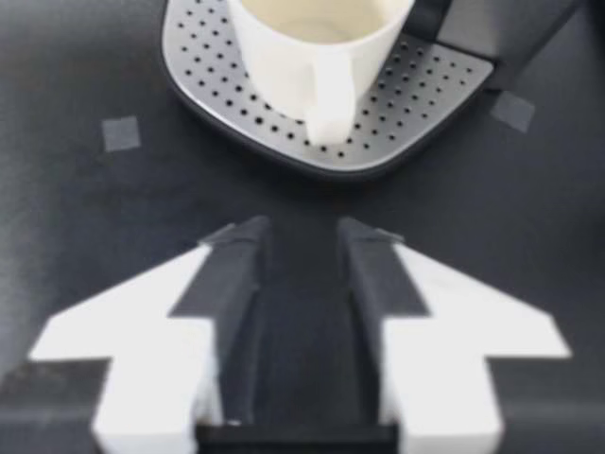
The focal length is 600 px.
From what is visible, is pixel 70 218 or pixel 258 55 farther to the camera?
pixel 70 218

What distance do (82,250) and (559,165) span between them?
0.887ft

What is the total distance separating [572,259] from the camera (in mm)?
333

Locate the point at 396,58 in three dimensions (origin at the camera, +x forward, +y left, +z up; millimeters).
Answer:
(324, -52, 96)

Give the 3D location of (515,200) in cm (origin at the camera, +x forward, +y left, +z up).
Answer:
(34.0, -12.2, 2.0)

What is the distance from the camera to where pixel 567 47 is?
1.195ft

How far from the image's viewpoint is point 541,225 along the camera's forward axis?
0.337 metres

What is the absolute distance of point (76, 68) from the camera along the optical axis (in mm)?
347

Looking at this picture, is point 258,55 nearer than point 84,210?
Yes

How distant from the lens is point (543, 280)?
1.080 ft

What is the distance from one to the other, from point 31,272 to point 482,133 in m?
0.262

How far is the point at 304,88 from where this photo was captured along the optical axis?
26.0 centimetres

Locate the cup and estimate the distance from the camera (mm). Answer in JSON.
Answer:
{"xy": [312, 48], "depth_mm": 224}

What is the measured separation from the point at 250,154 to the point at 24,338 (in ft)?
0.506

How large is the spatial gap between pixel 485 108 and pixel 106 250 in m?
0.230

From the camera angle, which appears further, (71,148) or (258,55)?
(71,148)

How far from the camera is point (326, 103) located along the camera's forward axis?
0.758ft

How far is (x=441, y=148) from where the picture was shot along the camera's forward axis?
0.346 metres
